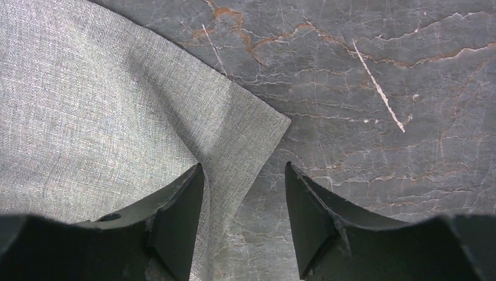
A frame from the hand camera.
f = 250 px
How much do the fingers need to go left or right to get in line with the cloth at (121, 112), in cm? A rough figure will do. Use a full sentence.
The lateral shift required before the jaws line up with the cloth at (121, 112) is 7 cm left.
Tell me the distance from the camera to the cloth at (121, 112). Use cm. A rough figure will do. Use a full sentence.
The scene depth at the cloth at (121, 112) is 15 cm.
